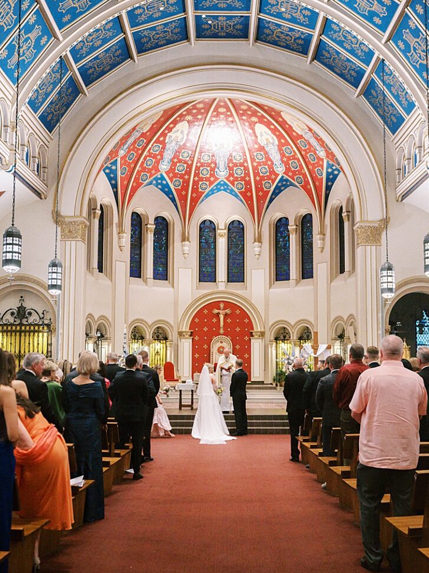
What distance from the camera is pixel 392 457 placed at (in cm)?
436

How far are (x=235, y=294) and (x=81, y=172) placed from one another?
31.1 feet

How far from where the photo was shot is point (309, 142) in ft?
67.7

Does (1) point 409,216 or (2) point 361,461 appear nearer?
(2) point 361,461

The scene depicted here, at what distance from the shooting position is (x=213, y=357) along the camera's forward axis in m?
24.6

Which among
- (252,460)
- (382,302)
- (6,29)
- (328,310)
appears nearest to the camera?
(252,460)

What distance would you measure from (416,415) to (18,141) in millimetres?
12480

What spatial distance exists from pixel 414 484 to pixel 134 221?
20.6 metres

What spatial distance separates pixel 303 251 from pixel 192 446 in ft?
45.2

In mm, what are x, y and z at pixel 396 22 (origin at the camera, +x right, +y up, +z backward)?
(3902, 5636, -13118)

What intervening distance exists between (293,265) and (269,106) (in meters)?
6.84

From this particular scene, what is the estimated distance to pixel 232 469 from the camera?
9.31 metres

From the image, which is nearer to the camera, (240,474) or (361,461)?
(361,461)

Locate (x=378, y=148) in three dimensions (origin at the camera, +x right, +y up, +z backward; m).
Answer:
(4.64, 3.89, -17.26)

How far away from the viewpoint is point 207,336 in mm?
24769

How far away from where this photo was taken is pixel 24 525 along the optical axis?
428 centimetres

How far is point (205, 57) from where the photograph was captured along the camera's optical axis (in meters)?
17.6

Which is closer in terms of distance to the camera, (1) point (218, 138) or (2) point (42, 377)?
(2) point (42, 377)

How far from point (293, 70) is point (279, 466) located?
11992 mm

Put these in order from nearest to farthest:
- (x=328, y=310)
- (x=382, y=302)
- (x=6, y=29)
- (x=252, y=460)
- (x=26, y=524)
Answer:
(x=26, y=524), (x=252, y=460), (x=6, y=29), (x=382, y=302), (x=328, y=310)

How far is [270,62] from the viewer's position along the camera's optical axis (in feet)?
57.7

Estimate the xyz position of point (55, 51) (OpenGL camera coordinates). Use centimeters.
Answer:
(-367, 543, -1422)

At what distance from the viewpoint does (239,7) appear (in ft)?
51.8
